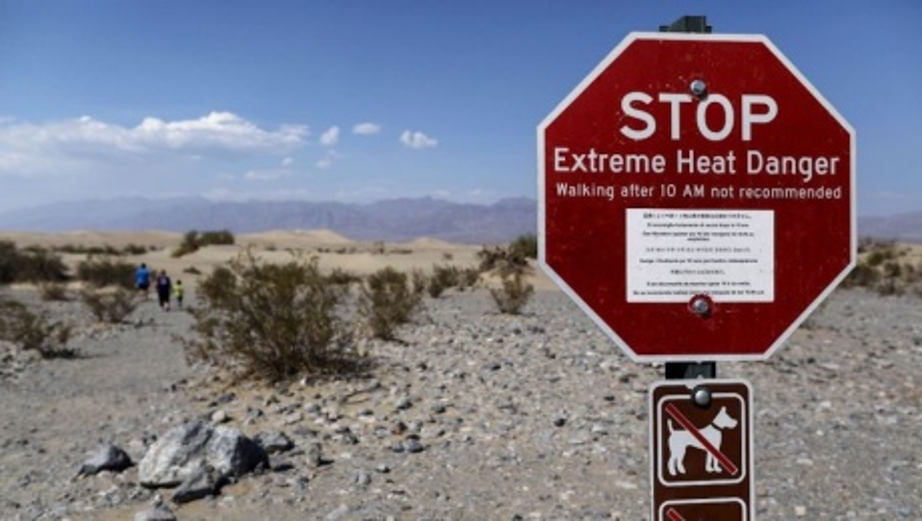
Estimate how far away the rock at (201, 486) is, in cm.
598.8
